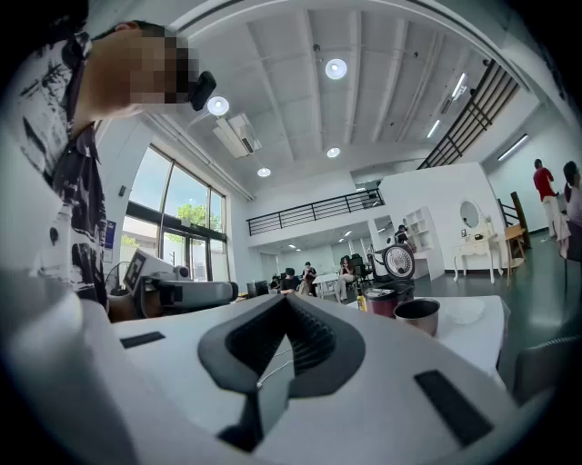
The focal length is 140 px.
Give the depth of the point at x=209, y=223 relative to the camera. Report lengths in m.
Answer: 4.22 meters
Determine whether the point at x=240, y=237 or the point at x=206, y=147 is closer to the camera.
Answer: the point at x=206, y=147
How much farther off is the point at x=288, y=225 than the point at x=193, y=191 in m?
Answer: 2.21 meters
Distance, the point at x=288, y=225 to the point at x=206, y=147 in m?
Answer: 4.36 meters
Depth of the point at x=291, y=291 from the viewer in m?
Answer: 3.00 meters
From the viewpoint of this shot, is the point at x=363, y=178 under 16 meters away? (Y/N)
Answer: Y
